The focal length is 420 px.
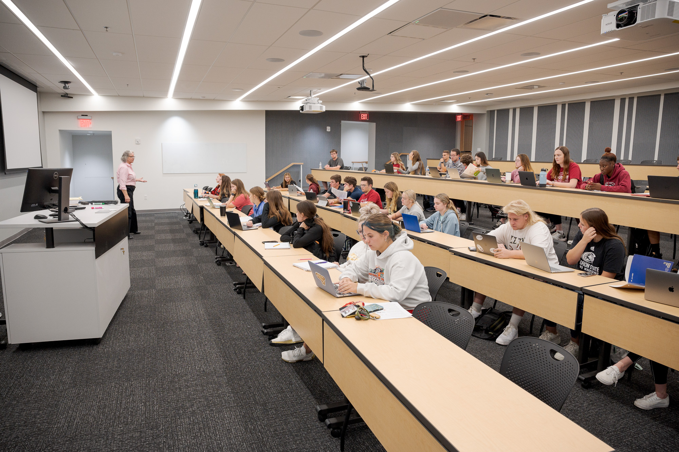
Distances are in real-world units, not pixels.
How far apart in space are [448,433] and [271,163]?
12925 mm

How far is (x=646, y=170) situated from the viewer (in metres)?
8.86

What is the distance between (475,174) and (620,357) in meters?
4.96

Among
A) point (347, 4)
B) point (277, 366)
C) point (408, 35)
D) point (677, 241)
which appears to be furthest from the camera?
point (677, 241)

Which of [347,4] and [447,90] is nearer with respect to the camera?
[347,4]

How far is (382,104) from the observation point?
539 inches

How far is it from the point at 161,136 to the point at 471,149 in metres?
10.8

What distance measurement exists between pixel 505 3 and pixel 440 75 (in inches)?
170

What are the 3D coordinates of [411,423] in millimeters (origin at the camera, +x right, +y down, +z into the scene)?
(270, 737, 1578)

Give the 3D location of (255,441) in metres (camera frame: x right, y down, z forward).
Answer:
(-0.48, 1.25, 2.44)

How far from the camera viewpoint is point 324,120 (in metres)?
14.4

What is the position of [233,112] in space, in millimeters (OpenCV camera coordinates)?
(-3271, -3507, 13023)

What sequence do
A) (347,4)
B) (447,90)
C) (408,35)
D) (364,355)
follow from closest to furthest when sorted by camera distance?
1. (364,355)
2. (347,4)
3. (408,35)
4. (447,90)

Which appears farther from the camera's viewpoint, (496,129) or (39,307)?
(496,129)

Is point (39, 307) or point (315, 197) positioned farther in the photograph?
point (315, 197)

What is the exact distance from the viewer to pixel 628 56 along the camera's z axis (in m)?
6.95

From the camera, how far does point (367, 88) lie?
26.5 ft

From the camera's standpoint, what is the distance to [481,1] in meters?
4.25

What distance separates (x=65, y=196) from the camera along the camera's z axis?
3.63 m

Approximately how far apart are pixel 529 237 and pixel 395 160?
676 centimetres

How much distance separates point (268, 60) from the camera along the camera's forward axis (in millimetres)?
7027

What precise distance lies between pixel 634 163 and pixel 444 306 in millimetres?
10105

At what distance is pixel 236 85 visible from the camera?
31.0 feet
